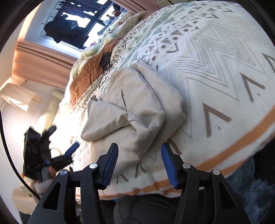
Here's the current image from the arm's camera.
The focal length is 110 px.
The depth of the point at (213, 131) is 10.7 centimetres.
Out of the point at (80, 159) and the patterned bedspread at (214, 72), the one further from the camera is the point at (80, 159).
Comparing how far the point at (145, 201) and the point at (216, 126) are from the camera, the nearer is the point at (216, 126).
